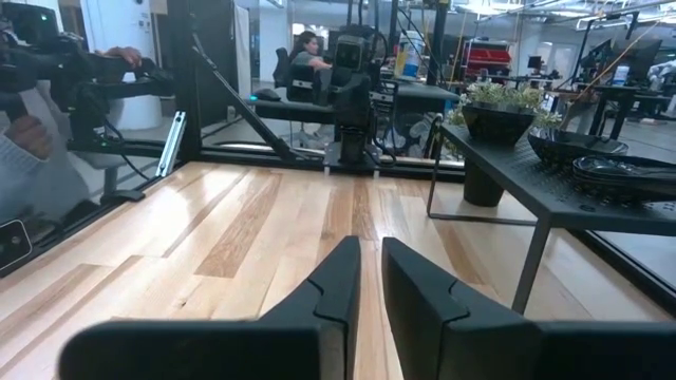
What distance separates the spot at x=613, y=286 from the camera? -> Looks like 42.0 cm.
what depth is the spot at x=112, y=134 at -> Somewhere near 68.6 cm.
Compute the depth of the spot at x=370, y=98 in camera coordinates. -> I'd estimate 56.9 cm.
distance from camera to the spot at x=617, y=190? -> It's roughly 27.0 cm from the lens.
what is distance of the spot at x=390, y=247 to the camera -> Approximately 9.6 cm.
I'd like the distance from the camera to the spot at x=183, y=69. -> Depth: 67.4 cm.
How far is the spot at x=166, y=165 from where the picture was taken? -> It's 64.5 cm away.
